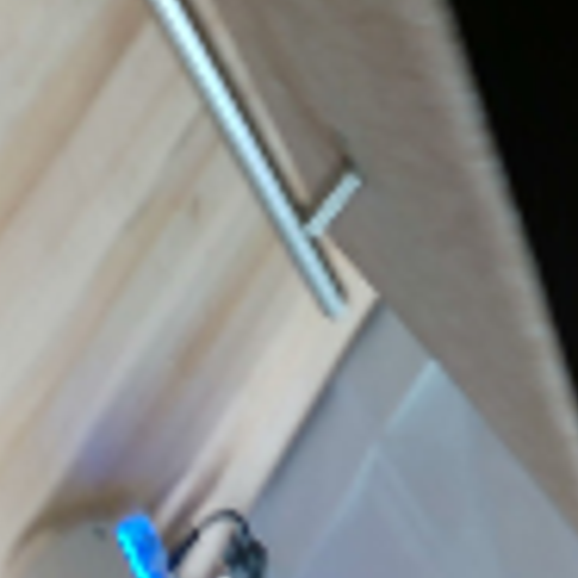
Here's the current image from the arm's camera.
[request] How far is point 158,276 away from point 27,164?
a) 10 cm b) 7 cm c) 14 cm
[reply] c
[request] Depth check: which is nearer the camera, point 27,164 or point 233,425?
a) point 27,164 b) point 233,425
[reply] a
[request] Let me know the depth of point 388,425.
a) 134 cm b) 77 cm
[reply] b
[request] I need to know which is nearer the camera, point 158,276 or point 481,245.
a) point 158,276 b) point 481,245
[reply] b
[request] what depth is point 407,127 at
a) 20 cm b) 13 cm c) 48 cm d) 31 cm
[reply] a
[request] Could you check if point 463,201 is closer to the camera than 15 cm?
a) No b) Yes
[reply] a
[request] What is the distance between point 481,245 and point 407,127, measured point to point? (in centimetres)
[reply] 3 cm
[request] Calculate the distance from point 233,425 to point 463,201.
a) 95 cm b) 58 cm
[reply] b
